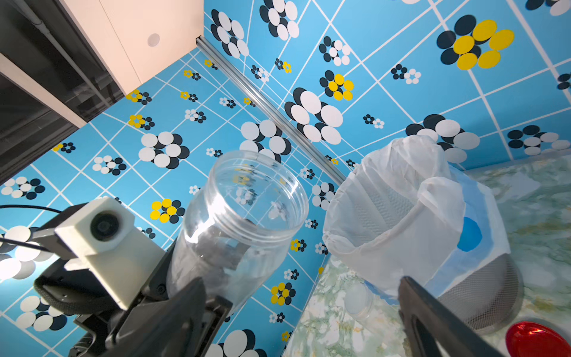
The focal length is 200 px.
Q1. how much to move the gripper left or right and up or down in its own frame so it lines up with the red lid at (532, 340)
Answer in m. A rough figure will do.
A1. Go 0.33 m right and 0.23 m down.

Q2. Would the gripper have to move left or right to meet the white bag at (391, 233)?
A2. For the white bag at (391, 233), it's right.

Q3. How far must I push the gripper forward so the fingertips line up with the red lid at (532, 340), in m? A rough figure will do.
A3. Approximately 0.09 m.

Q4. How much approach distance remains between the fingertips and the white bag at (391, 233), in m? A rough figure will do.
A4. That'd be 0.13 m.

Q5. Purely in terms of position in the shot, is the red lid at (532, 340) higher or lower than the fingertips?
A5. In the shot, the red lid at (532, 340) appears lower than the fingertips.

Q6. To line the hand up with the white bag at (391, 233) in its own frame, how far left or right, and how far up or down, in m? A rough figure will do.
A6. Move 0.12 m right and 0.08 m down.

